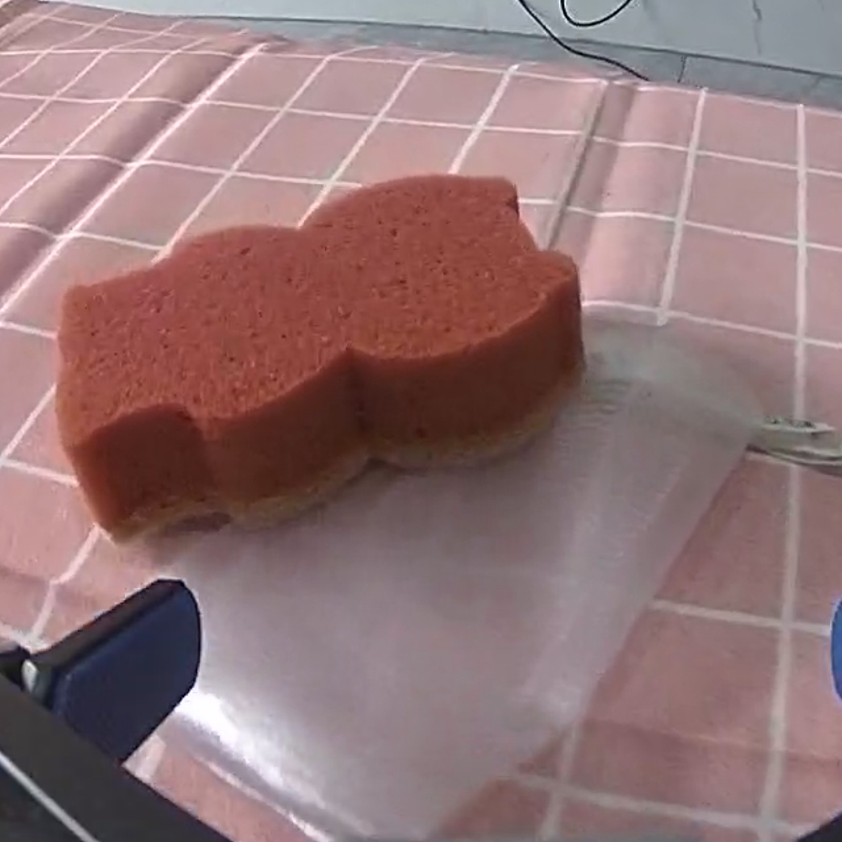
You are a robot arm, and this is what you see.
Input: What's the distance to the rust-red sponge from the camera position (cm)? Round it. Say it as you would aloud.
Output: nineteen centimetres
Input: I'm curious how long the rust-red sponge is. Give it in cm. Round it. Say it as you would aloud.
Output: eleven centimetres
